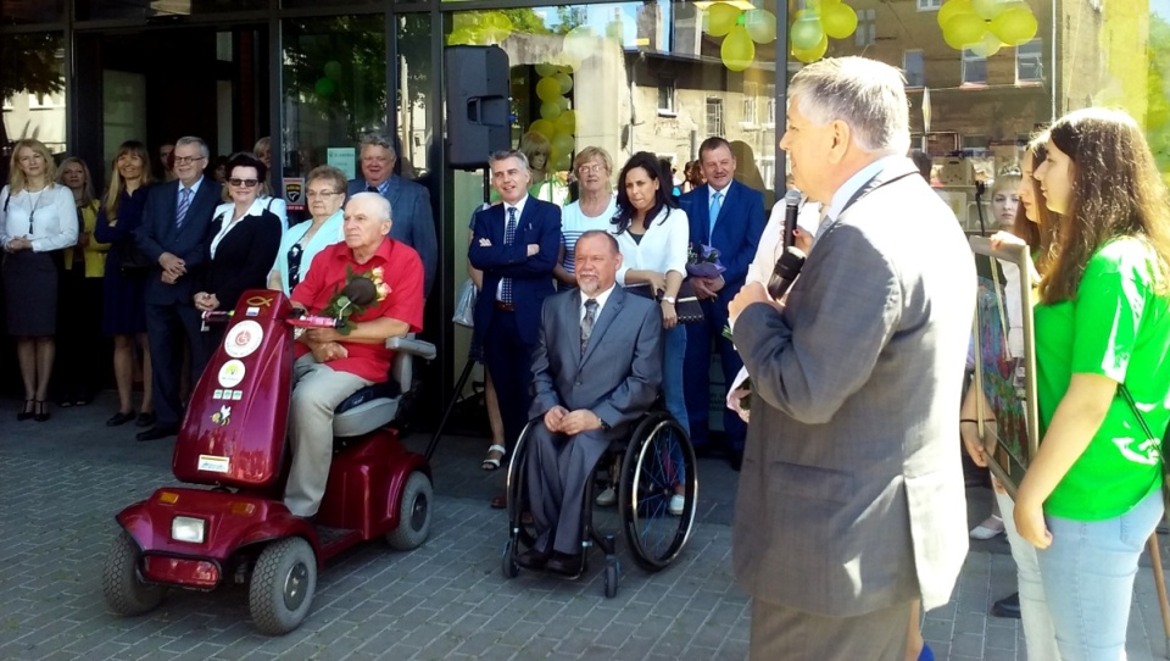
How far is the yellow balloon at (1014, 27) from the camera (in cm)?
716.0
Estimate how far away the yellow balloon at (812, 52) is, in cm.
740.6
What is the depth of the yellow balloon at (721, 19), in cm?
771.1
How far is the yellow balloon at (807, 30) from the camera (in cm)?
738.7
